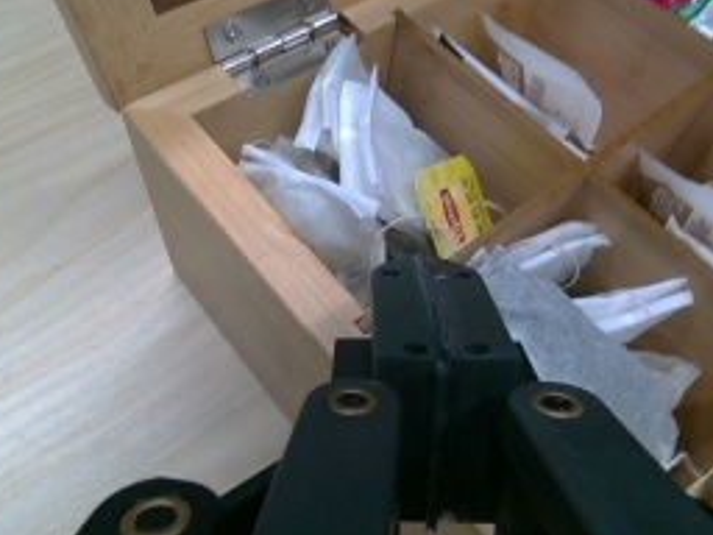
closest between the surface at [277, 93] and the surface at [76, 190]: the surface at [277, 93]
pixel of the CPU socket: no CPU socket in this image
